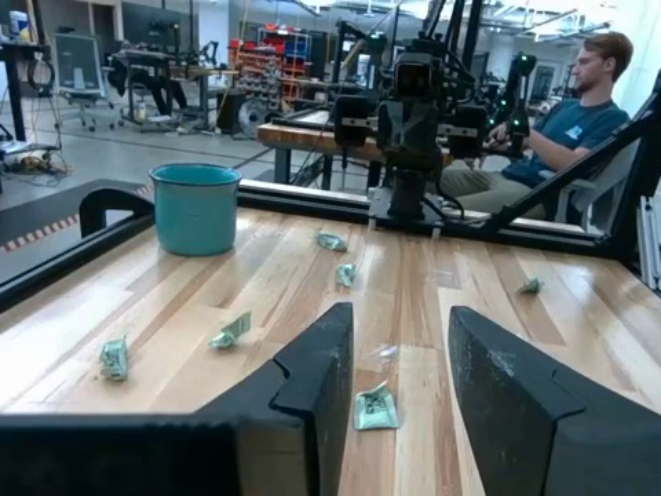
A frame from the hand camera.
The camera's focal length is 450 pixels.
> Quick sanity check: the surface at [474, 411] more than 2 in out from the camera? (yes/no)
yes
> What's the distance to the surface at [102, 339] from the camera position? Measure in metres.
0.402 m
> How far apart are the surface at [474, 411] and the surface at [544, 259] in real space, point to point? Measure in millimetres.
668 mm
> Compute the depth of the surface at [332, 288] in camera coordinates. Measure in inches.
20.8 in
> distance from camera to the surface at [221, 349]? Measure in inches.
15.9 in
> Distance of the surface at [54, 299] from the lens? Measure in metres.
0.458 m
